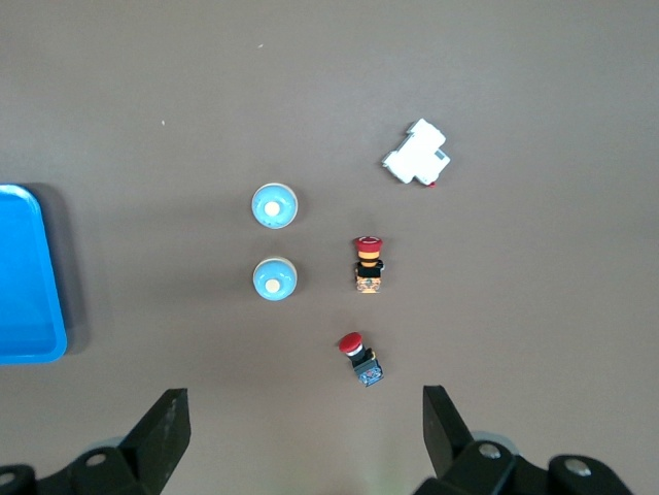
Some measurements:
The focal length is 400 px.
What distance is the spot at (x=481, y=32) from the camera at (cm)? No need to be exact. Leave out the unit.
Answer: 52
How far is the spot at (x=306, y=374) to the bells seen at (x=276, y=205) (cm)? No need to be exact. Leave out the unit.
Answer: 28
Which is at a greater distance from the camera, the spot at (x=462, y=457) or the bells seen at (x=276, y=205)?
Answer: bells seen at (x=276, y=205)
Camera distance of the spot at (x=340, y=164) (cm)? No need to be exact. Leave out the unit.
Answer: 56
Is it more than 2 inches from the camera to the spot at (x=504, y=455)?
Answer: Yes.
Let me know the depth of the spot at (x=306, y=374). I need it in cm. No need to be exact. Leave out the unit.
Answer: 63
